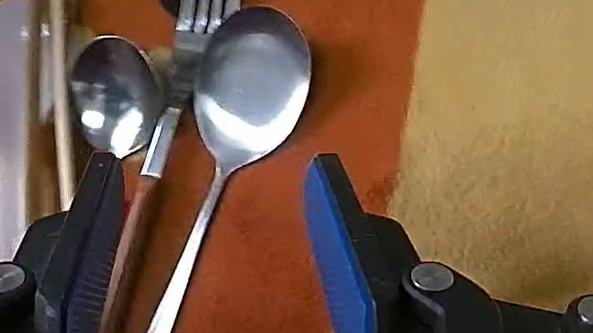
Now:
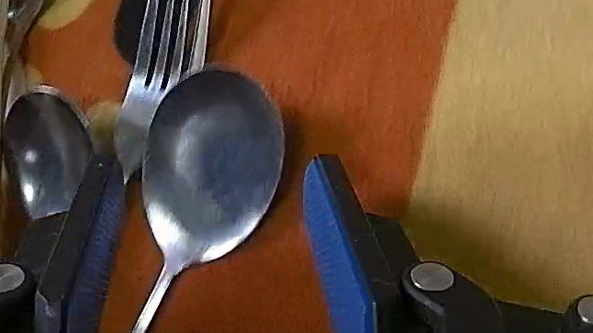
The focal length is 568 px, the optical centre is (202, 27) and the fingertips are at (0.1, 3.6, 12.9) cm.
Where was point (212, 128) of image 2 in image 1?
[253, 55]
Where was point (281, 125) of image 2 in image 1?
[307, 49]
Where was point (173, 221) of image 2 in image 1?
[222, 133]
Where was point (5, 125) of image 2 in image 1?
[70, 74]
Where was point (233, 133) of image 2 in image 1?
[269, 58]
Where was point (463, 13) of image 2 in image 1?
out of view
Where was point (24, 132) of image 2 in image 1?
[93, 73]
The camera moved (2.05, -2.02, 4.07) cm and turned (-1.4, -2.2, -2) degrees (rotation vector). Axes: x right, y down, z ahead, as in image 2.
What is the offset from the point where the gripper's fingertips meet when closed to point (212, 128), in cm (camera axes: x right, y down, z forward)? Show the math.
Same point in image 1: (253, 55)
Lens distortion: small
With the camera's turn undone = (253, 55) rotated by (1.4, 2.2, 2) degrees = (274, 43)
Parallax in y = 43 - 128 = -85 px
Pixels from centre = 43 - 27 = 16 px
Depth = (focal length × move down - pixels from centre × move ahead) / parallax = (568 × (-2.02) - 16 × 4.07) / (-85) = (-1147.36 - 65.12) / (-85) = -1212.48 / (-85) = 14.3 cm
Right of the camera = (x - centre x) × depth / focal length = (212 - 202) × 14.3 / 568 = 0.3 cm
Down from the camera = (y - centre y) × depth / focal length = (128 - 27) × 14.3 / 568 = 2.5 cm
From the fingertips = (right, down, depth) - fingertips = (0.3, 2.5, 14.3) - (0.1, 3.6, 12.9) = (0.2, -1.1, 1.4) cm
Between the fingers? no
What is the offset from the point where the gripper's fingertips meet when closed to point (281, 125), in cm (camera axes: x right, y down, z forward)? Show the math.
Same point in image 1: (307, 49)
Lens distortion: small
With the camera's turn undone = (307, 49) rotated by (1.4, 2.2, 2) degrees = (329, 39)
Parallax in y = 39 - 125 = -86 px
Pixels from centre = 39 - 27 = 12 px
Depth = (focal length × move down - pixels from centre × move ahead) / parallax = (568 × (-2.02) - 12 × 4.07) / (-86) = (-1147.36 - 48.84) / (-86) = -1196.2 / (-86) = 13.9 cm
Right of the camera = (x - centre x) × depth / focal length = (281 - 202) × 13.9 / 568 = 1.9 cm
Down from the camera = (y - centre y) × depth / focal length = (125 - 27) × 13.9 / 568 = 2.4 cm
From the fingertips = (right, down, depth) - fingertips = (1.9, 2.4, 13.9) - (0.1, 3.6, 12.9) = (1.8, -1.2, 1.0) cm
Between the fingers? maybe
